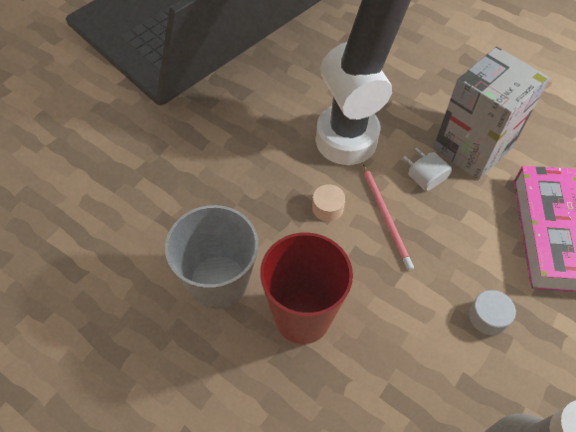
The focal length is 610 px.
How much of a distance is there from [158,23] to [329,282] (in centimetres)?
47.0

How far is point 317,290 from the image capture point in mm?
622

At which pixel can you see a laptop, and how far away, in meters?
(194,20), 0.621 meters

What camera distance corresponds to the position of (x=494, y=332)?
613 millimetres

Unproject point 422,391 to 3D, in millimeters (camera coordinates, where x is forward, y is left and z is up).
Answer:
(588, -127, -167)

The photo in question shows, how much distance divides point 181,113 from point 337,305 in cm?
36.7

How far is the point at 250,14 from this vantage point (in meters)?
0.72

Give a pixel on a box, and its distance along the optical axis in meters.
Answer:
[488,111], 0.639 meters

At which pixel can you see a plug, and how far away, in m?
[428, 170], 0.693 m

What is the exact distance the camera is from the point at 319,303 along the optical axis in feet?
2.07

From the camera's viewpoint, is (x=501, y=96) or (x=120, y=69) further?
(x=120, y=69)

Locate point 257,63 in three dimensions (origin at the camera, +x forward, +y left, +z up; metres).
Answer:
(0.815, 0.042, 0.207)

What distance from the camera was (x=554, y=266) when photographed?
0.63 metres

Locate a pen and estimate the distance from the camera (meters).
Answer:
(388,220), 0.680 meters

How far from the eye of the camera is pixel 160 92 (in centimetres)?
73.4

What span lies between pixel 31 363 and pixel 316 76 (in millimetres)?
492

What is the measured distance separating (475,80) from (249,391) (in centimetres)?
39.1

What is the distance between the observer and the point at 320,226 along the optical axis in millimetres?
683

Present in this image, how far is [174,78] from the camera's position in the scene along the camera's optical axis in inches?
28.42
